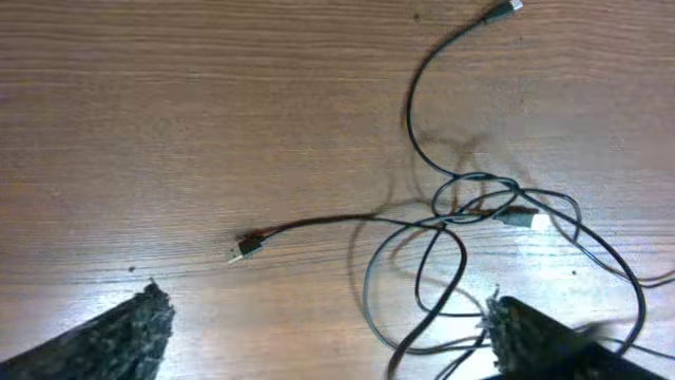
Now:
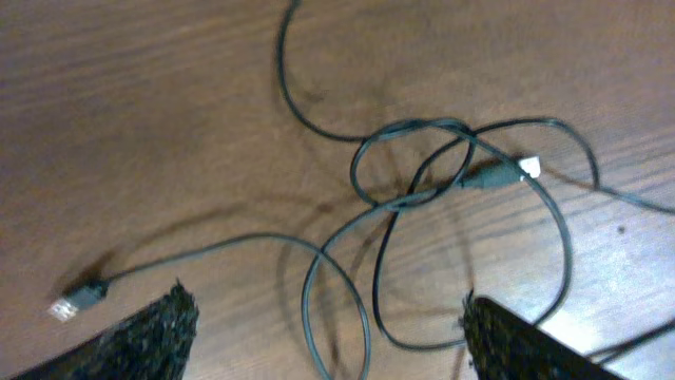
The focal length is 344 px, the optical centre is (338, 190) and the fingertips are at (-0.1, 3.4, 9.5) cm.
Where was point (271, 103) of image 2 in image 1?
[392, 127]
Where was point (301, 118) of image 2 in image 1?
[415, 146]
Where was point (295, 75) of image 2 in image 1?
[417, 112]
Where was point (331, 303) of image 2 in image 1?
[381, 266]
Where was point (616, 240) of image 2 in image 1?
[567, 277]
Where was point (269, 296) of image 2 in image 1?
[342, 252]
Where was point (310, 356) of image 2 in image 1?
[361, 294]
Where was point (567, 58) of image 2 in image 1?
[599, 155]
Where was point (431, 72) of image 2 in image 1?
[508, 138]
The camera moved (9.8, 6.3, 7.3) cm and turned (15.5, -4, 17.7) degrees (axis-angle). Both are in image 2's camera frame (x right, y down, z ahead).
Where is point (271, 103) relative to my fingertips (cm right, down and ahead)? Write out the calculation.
Match in image 1: (392, 127)
Lens distortion: small
With the camera's turn undone = (392, 127) rotated by (-15.5, 4, -17.7) degrees = (408, 202)
Parallax in x = 408 - 271 = 137 px
Pixels from centre = 408 - 338 = 70 px
Depth = (focal length * move right - pixels from centre * move ahead) / parallax = (344 * 9.8 - 70 * 7.3) / 137 = (3371.2 - 511) / 137 = 2860.2 / 137 = 20.9 cm
Right of the camera = (x - centre x) * depth / focal length = (271 - 338) * 20.9 / 344 = -4.1 cm
Down from the camera = (y - centre y) * depth / focal length = (103 - 190) * 20.9 / 344 = -5.3 cm
Offset = (right, down, depth) - fingertips = (-4.1, -5.3, 20.9) - (-0.1, 3.4, 9.5) = (-4.0, -8.7, 11.4) cm
If I closed now, would that point be between the fingertips? no
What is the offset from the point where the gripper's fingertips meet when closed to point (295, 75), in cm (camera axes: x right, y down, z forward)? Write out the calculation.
Match in image 1: (417, 112)
Lens distortion: small
With the camera's turn undone = (417, 112) rotated by (-15.5, 4, -17.7) degrees = (426, 181)
Parallax in x = 426 - 295 = 131 px
Pixels from centre = 426 - 338 = 88 px
Depth = (focal length * move right - pixels from centre * move ahead) / parallax = (344 * 9.8 - 88 * 7.3) / 131 = (3371.2 - 642.4) / 131 = 2728.8 / 131 = 20.8 cm
Right of the camera = (x - centre x) * depth / focal length = (295 - 338) * 20.8 / 344 = -2.6 cm
Down from the camera = (y - centre y) * depth / focal length = (75 - 190) * 20.8 / 344 = -7.0 cm
Offset = (right, down, depth) - fingertips = (-2.6, -7.0, 20.8) - (-0.1, 3.4, 9.5) = (-2.5, -10.4, 11.3) cm
If I closed now, would that point be between the fingertips? no
